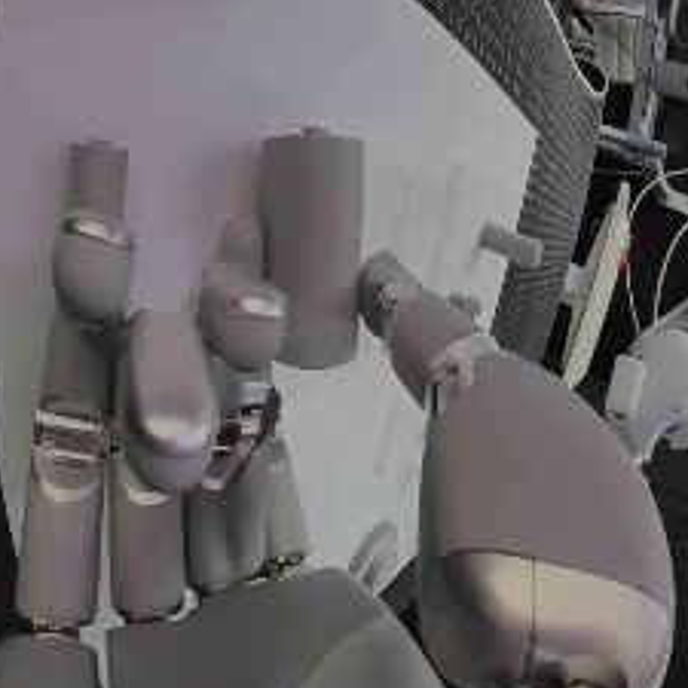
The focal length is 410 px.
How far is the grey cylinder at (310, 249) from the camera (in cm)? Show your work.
Physical size ≈ 2.9 cm
Endpoints: (267, 249), (359, 249)
Apparent size = 359 − 267 = 92 px
Depth = focal length × physical size ÷ apparent size = 410 × 2.9 ÷ 92 = 12.9 cm
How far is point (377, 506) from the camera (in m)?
0.303
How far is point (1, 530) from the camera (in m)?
0.104
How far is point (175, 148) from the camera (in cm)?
11.0
